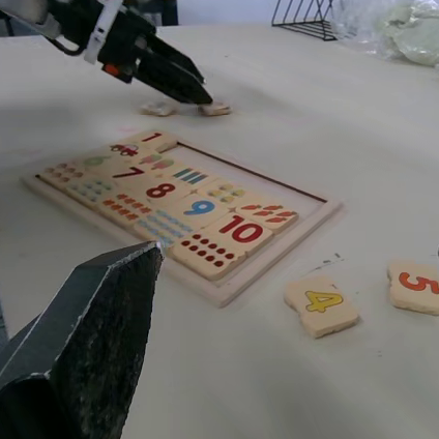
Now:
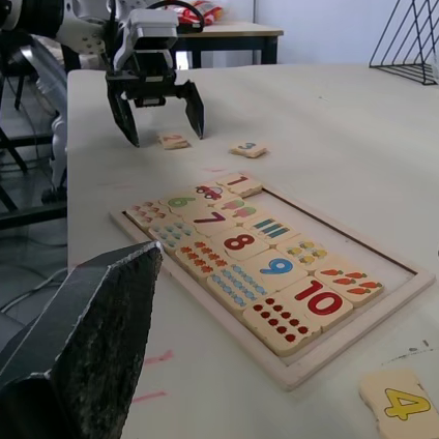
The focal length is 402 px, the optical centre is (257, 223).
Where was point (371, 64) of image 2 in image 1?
[273, 23]
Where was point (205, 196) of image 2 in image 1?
[121, 153]
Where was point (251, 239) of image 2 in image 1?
[171, 187]
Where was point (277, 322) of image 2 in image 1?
[206, 252]
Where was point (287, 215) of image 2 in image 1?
[204, 164]
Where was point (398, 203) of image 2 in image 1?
[306, 145]
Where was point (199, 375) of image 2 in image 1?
hidden
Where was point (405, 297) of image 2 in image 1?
[317, 221]
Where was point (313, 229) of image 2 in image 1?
[230, 173]
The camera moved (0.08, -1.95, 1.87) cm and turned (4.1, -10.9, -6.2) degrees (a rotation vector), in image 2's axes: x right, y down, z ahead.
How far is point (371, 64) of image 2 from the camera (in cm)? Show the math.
Same point in image 1: (273, 23)
Lens distortion: small
Corrected for the turn = (273, 23) rotated by (-4.1, 10.9, 6.2) degrees = (369, 59)
Shift in y = 59 − 64 = -5 px, too small to triangulate
Depth by eye ≈ 90.6 cm
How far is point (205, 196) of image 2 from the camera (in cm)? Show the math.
Same point in image 1: (121, 153)
Lens distortion: small
Corrected for the turn = (121, 153) rotated by (-4.1, 10.9, 6.2) degrees = (209, 175)
Shift in y = 175 − 196 = -21 px
Pixels from centre = 175 − 223 = -48 px
Depth = (focal length × move down − pixels from centre × move ahead) / shift = (402 × (-1.95) − (-48) × 1.87) / (-21) = (-783.9 − (-89.76)) / (-21) = -694.14 / (-21) = 33.1 cm
